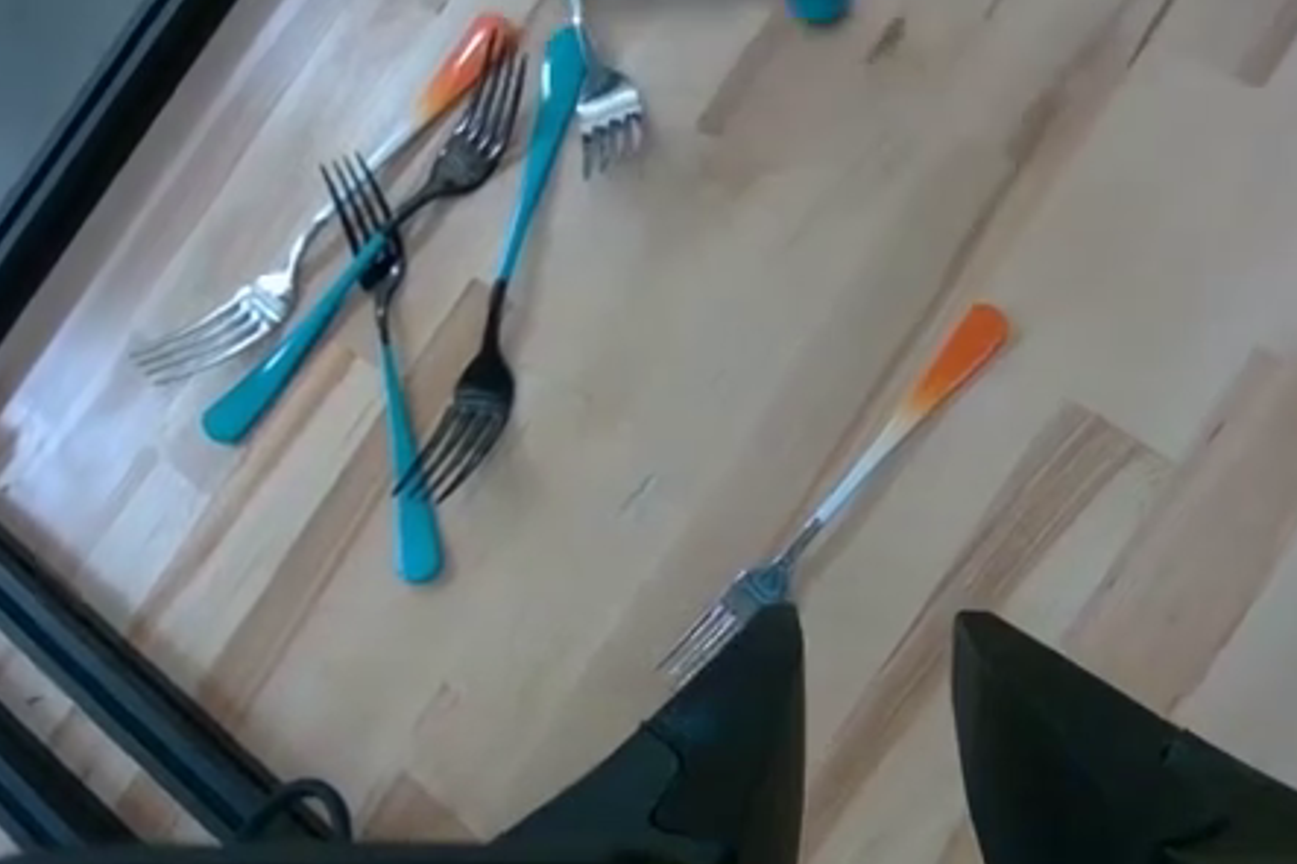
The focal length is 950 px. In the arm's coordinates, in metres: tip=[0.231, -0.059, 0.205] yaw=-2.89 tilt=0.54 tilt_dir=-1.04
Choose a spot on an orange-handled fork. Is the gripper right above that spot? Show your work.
Orange-handled fork: at (844, 490)
Where the gripper would land: (929, 648)
Offset right in the image ~ -0.028 m
Offset up in the image ~ 0.055 m
Image right, in the arm's axes = (cos(yaw), sin(yaw)) = (cos(-2.89), sin(-2.89)) = (-0.969, -0.249)
Image up, in the arm's axes = (-sin(yaw), cos(yaw)) = (0.249, -0.969)
Move = offset right * image right + offset up * image up = -0.028 * (-0.969, -0.249) + 0.055 * (0.249, -0.969) = (0.041, -0.046) m
Target = tip + move = (0.231, -0.059) + (0.041, -0.046) = (0.272, -0.105) m
Distance to move = sqrt(0.041**2 + (-0.046)**2) = 0.062 m
Lined up (within 0.02 m)? 0.062 >= 0.02, so no
